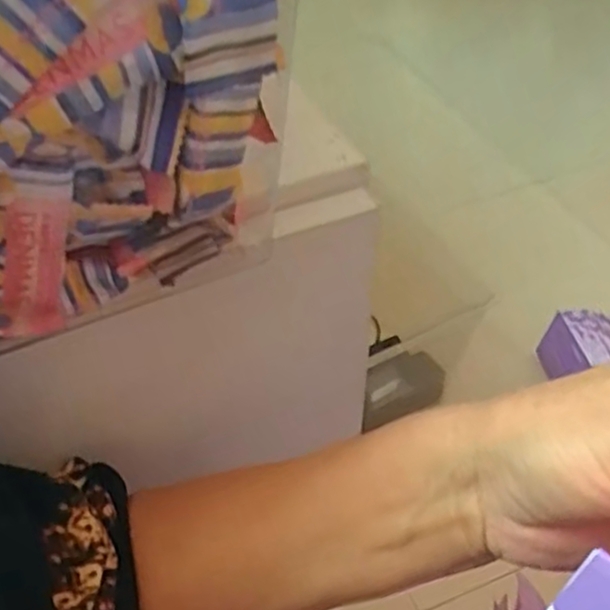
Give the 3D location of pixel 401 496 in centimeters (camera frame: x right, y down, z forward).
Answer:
(3.3, 6.6, 24.1)

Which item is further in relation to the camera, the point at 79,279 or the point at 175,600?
the point at 175,600

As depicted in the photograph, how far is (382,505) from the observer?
0.806 feet

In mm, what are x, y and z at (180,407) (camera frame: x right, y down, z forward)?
(-58, 49, 333)

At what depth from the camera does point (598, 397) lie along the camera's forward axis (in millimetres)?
193

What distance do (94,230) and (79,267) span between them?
0.020 metres

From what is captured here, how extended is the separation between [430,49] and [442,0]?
0.302 feet

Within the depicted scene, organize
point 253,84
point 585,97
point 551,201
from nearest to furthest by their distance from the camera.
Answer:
point 253,84 < point 551,201 < point 585,97

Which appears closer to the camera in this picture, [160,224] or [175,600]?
[160,224]

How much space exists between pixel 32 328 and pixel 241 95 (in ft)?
0.328

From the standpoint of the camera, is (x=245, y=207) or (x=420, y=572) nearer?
(x=420, y=572)

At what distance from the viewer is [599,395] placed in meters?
0.194

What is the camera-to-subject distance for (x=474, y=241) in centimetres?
118.5

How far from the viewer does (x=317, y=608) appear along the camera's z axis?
0.271 m

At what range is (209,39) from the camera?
0.609 ft

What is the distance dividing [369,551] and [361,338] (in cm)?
11.7

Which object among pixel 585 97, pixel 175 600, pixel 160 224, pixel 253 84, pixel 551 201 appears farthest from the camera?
pixel 585 97

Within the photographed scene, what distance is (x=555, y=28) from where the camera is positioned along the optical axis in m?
1.343

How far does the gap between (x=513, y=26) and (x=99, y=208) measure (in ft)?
4.348

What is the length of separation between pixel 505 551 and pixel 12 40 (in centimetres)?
19.0

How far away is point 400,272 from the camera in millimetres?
1132

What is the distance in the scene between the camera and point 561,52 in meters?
1.352

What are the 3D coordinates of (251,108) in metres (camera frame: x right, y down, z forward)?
(-0.015, -0.052, 0.211)
